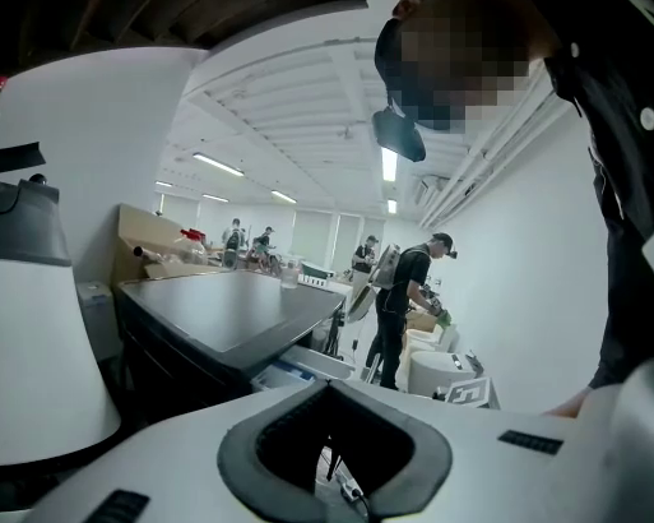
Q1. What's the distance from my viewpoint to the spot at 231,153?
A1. 132.0 inches.

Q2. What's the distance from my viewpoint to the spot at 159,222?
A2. 46.3 inches.

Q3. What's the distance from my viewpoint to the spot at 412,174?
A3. 124.1 inches.

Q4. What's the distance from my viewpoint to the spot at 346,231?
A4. 187.1 inches.

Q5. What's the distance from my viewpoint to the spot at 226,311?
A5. 15.6 inches.

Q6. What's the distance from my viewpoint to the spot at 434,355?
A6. 69.3 inches.

